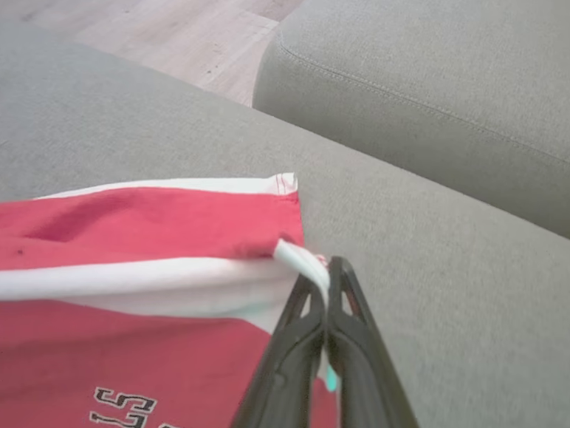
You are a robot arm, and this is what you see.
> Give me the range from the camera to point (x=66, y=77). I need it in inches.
16.6 inches
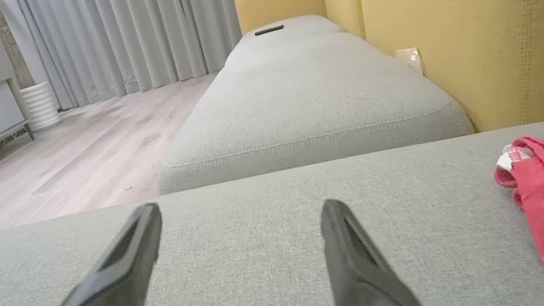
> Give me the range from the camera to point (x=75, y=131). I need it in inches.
114.3 inches
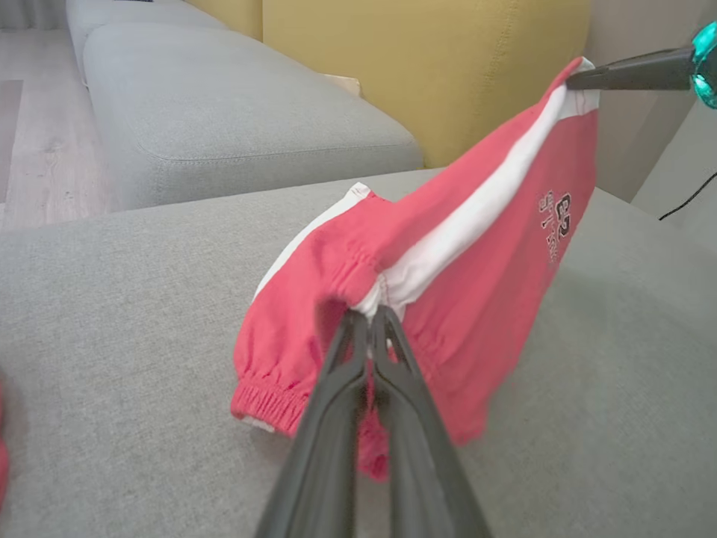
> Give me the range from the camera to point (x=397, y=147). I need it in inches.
29.6 inches
